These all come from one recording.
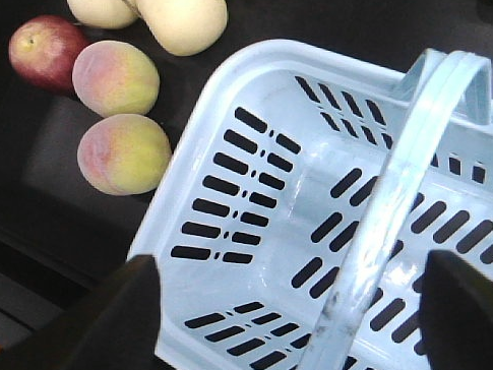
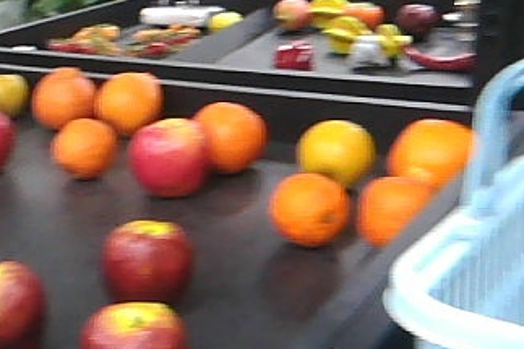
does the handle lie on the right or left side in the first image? right
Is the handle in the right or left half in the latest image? right
